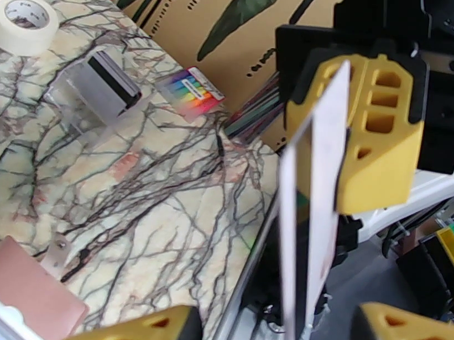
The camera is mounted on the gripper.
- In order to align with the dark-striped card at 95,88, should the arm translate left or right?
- Left.
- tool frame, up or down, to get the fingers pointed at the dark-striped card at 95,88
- Down.
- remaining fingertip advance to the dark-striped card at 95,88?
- Around 377 millimeters.
